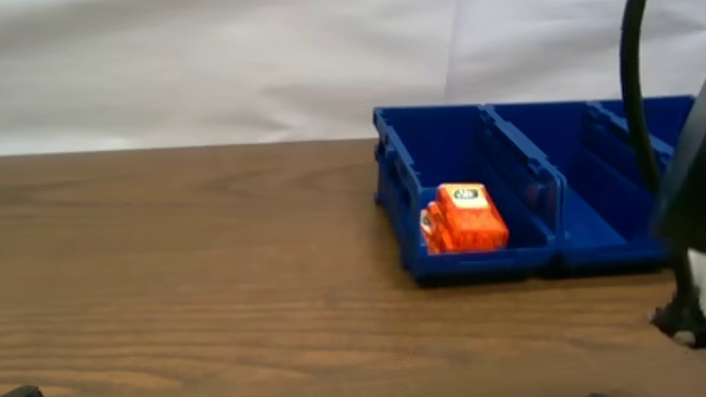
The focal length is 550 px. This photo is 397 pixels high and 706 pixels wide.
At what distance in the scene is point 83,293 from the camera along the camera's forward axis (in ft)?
1.21

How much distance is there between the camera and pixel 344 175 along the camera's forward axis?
0.55 metres

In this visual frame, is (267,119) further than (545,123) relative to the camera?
Yes

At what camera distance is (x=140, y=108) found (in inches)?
21.90

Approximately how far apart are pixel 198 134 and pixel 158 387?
338 millimetres

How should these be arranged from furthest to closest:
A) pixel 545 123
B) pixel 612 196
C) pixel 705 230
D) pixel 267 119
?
pixel 267 119, pixel 545 123, pixel 612 196, pixel 705 230

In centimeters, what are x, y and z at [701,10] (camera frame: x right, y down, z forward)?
(36.3, -19.6, 61.4)

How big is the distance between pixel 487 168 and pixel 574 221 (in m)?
0.09

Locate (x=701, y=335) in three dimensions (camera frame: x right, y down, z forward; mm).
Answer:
(132, 53, 217)

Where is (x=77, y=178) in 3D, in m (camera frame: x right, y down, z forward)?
(-0.275, -0.021, 0.521)

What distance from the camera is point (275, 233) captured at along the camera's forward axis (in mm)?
450

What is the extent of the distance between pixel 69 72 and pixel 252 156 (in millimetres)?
202

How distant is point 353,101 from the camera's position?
593mm

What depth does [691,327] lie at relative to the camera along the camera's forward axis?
219 millimetres

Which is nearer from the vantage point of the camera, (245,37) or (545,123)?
(545,123)

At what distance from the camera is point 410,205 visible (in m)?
0.39

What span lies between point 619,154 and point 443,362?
0.24 m

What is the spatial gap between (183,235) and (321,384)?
7.69 inches

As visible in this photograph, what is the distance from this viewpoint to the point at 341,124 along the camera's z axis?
0.60m

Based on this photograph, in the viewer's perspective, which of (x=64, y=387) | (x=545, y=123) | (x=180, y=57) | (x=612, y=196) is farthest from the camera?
(x=180, y=57)

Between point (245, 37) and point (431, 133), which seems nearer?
point (431, 133)

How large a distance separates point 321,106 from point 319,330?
11.97 inches

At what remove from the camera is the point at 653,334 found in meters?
0.36
